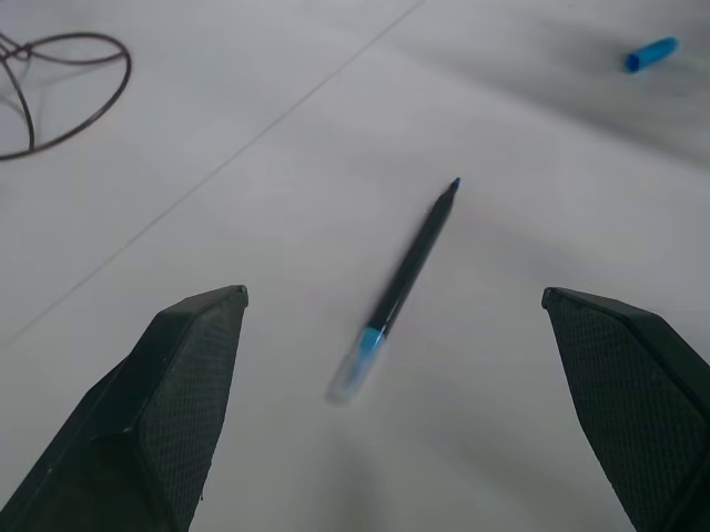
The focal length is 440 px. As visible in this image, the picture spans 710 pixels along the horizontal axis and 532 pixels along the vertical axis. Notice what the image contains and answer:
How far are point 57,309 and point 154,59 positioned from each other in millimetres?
231

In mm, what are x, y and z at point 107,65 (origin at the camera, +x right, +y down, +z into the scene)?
(-210, -171, 367)

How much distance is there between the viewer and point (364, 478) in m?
0.16

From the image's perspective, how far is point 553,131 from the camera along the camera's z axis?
25.3cm

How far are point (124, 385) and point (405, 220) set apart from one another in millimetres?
189

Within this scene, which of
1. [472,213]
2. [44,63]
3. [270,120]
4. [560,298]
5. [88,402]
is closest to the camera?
[88,402]

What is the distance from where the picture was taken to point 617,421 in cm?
7.4

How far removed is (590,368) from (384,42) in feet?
1.02

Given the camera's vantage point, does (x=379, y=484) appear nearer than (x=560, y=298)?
No

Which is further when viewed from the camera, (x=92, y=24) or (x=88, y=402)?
(x=92, y=24)

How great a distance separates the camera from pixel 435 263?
0.716 feet

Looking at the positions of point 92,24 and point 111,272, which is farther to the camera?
point 92,24

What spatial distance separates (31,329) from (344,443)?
0.621ft

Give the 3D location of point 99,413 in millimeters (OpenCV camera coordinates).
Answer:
(-34, 20, 57)

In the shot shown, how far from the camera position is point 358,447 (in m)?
0.17

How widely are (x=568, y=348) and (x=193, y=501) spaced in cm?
7.8

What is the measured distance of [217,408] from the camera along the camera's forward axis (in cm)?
8.1

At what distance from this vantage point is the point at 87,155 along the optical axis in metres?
0.31

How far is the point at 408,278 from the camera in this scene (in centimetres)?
21.3

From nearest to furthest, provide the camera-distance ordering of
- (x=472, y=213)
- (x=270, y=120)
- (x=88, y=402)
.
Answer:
(x=88, y=402) → (x=472, y=213) → (x=270, y=120)

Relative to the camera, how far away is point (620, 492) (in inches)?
2.85

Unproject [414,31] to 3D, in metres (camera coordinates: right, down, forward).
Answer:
(0.045, -0.180, 0.331)
